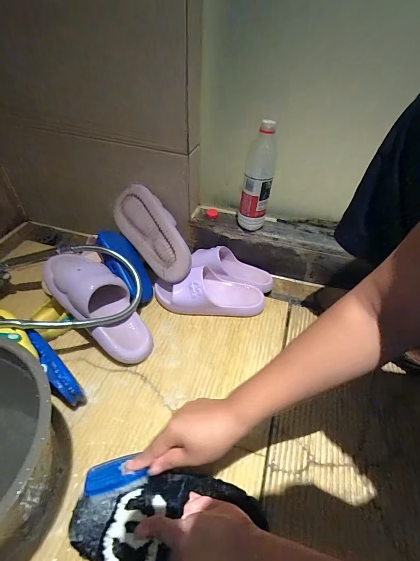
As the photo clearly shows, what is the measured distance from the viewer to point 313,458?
444 mm

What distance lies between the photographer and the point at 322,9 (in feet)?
1.64

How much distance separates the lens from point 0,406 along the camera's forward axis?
16.50 inches

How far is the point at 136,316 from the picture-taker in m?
0.59

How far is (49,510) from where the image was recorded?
0.38 meters

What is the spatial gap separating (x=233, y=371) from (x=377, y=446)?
260 mm

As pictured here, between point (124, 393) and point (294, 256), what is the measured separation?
1.586 feet

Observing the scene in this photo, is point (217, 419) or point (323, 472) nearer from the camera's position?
point (217, 419)

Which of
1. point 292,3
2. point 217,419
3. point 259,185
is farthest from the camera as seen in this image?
point 259,185

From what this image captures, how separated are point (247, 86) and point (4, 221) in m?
0.71

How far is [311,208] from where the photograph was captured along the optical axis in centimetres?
70.5

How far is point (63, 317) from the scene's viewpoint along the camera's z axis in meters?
0.57

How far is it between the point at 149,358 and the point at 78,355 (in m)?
0.14

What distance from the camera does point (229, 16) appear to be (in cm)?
42.7

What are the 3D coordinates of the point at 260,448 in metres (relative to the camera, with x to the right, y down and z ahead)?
(0.080, 0.266, 0.451)

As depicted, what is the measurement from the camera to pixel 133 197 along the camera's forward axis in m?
0.68

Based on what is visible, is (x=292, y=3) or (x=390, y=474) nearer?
(x=390, y=474)

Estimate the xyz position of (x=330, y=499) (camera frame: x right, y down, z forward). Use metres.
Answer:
(0.173, 0.316, 0.407)

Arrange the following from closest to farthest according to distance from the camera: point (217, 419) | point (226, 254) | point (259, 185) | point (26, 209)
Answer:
point (217, 419)
point (259, 185)
point (226, 254)
point (26, 209)

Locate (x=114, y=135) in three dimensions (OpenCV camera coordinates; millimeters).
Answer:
(-202, -304, 640)

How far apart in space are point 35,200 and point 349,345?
886mm

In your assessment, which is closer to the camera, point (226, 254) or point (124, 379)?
point (124, 379)

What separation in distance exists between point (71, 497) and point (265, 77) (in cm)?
81.7
